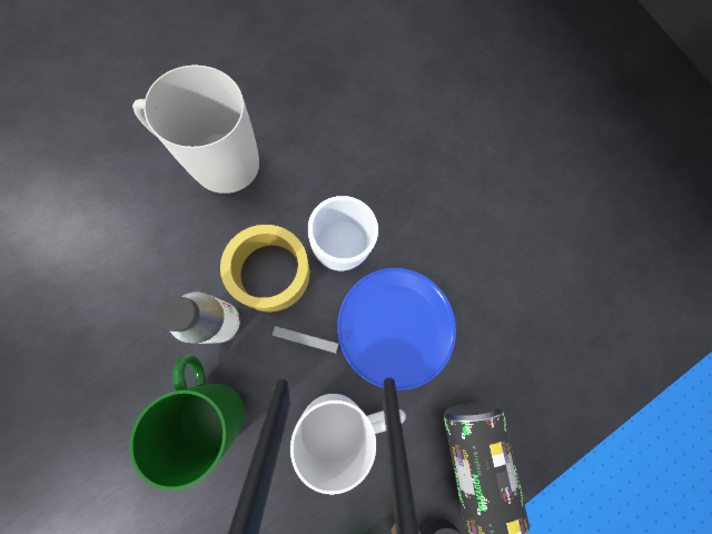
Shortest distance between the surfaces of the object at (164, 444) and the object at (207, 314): 15 mm
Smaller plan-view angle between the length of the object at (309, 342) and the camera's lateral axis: 15 degrees
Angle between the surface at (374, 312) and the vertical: 90 degrees
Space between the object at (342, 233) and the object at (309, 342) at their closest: 86 mm
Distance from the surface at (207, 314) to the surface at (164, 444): 150 mm
